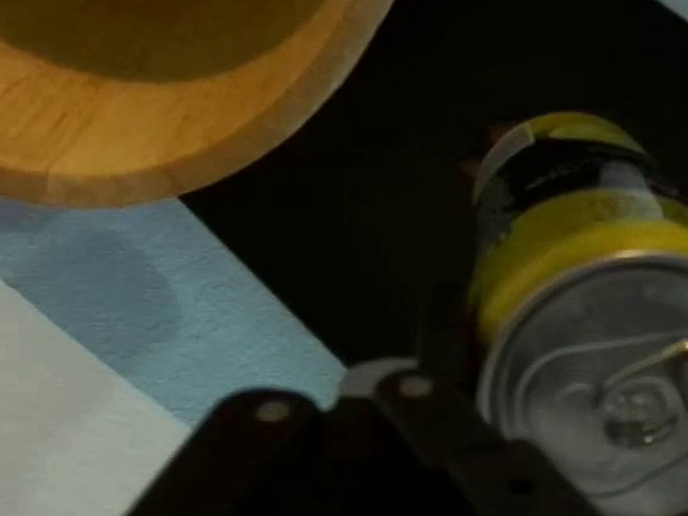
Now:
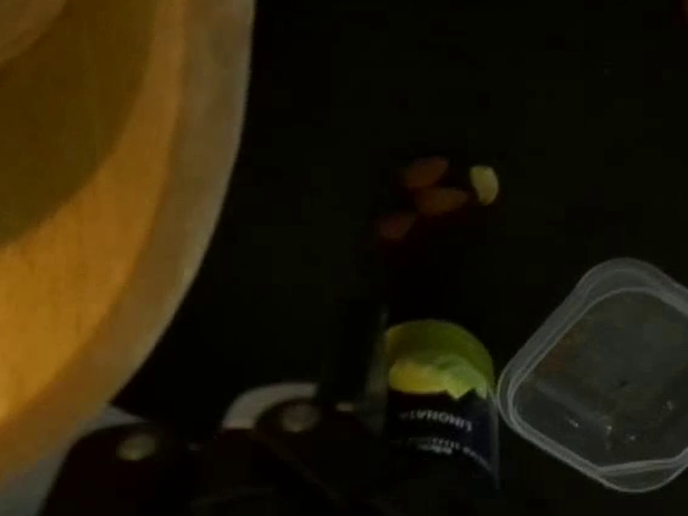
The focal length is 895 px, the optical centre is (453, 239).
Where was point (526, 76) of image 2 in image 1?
[600, 85]
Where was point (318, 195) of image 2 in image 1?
[426, 137]
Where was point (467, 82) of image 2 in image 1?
[556, 79]
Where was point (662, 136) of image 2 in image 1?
out of view
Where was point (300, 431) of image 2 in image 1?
on the gripper
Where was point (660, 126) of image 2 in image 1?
out of view
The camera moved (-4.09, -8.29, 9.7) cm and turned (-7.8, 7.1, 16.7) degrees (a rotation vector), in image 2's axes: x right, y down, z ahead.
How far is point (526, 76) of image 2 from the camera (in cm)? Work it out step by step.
Match in image 1: (600, 85)
Lens distortion: small
With the camera's turn undone = (600, 85) rotated by (7.8, -7.1, -16.7) degrees = (423, -62)
Disparity in y = -62 - 76 = -138 px
Pixels from centre = -62 - 239 = -301 px
Depth = (focal length · move down - pixels from centre · move ahead) / disparity = (895 · (-8.29) - (-301) · 9.7) / (-138) = (-7419.55 - (-2919.7)) / (-138) = -4499.85 / (-138) = 32.6 cm
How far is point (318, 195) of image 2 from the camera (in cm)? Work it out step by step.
Match in image 1: (426, 137)
Lens distortion: small
With the camera's turn undone = (426, 137) rotated by (7.8, -7.1, -16.7) degrees = (266, 39)
Disparity in y = 39 - 195 = -156 px
Pixels from centre = 39 - 239 = -200 px
Depth = (focal length · move down - pixels from centre · move ahead) / disparity = (895 · (-8.29) - (-200) · 9.7) / (-156) = (-7419.55 - (-1940)) / (-156) = -5479.55 / (-156) = 35.1 cm
